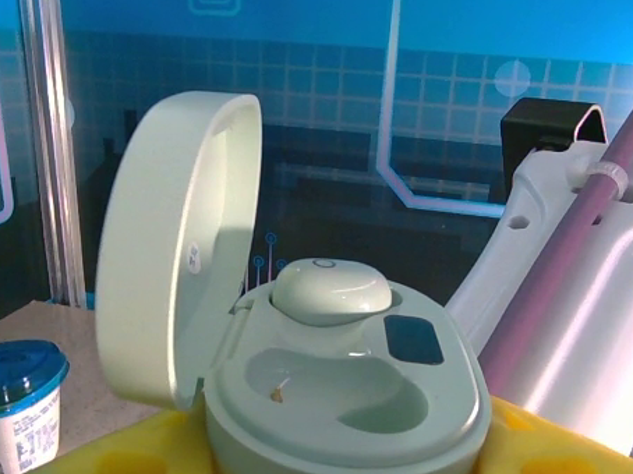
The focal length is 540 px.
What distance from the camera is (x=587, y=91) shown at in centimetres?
64.2

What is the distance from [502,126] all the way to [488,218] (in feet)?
1.823

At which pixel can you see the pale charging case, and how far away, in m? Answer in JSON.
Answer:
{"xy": [343, 445], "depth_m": 0.061}

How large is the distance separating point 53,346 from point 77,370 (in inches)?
7.15

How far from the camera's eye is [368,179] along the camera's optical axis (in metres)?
0.742

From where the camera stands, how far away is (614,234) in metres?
0.135

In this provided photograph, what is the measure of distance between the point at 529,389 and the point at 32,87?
85.3cm

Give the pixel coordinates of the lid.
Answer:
(179, 247)

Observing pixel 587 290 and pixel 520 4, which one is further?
pixel 520 4

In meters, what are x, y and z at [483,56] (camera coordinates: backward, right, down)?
(-0.660, 0.207, -0.224)

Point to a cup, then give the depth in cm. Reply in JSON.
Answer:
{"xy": [9, 404], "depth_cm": 46.3}

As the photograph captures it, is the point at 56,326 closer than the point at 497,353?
No

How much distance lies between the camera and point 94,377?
2.220ft

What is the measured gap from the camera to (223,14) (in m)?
0.725

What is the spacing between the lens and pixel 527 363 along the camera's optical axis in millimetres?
117

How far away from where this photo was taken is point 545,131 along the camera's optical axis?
0.577 feet

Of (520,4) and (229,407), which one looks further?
(520,4)

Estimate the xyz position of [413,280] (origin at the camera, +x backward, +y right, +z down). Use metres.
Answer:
(-0.767, 0.138, 0.062)

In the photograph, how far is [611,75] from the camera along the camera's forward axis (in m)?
0.631

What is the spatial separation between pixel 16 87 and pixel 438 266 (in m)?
0.644
